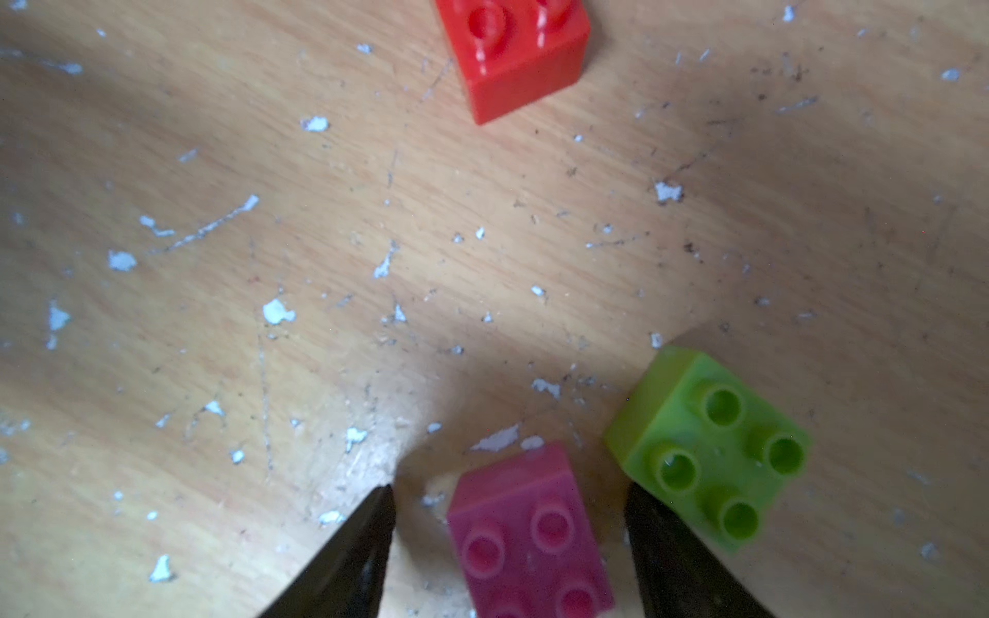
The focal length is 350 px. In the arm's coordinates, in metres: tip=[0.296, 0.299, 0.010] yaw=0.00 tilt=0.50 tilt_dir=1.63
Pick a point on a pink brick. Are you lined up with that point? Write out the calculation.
Pink brick: at (527, 535)
Spot straight below the gripper: (500, 503)
Gap right in the image ≈ 0.006 m
Gap up in the image ≈ 0.001 m
Image right, in the arm's axes = (cos(yaw), sin(yaw)) = (cos(0.00), sin(0.00)) = (1.000, 0.000)
Image up, in the arm's axes = (-sin(yaw), cos(yaw)) = (0.000, 1.000)
Move = gap right × image right + gap up × image up = 0.006 × (1.000, 0.000) + 0.001 × (0.000, 1.000) = (0.006, 0.001) m
New position = tip + move = (0.296, 0.299) + (0.006, 0.001) = (0.302, 0.300) m
Distance to move = √(0.006² + 0.001²) = 0.006 m
Lined up (within 0.02 m)? 0.006 < 0.02, so yes
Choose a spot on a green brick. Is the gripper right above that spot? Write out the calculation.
Green brick: at (706, 444)
Spot straight below the gripper: (500, 503)
Gap right in the image ≈ 0.047 m
Gap up in the image ≈ 0.021 m
Image right, in the arm's axes = (cos(yaw), sin(yaw)) = (cos(0.00), sin(0.00)) = (1.000, 0.000)
Image up, in the arm's axes = (-sin(yaw), cos(yaw)) = (0.000, 1.000)
Move = gap right × image right + gap up × image up = 0.047 × (1.000, 0.000) + 0.021 × (0.000, 1.000) = (0.047, 0.021) m
New position = tip + move = (0.296, 0.299) + (0.047, 0.021) = (0.343, 0.320) m
Distance to move = √(0.047² + 0.021²) = 0.051 m
Lined up (within 0.02 m)? 0.051 ≥ 0.02, so no
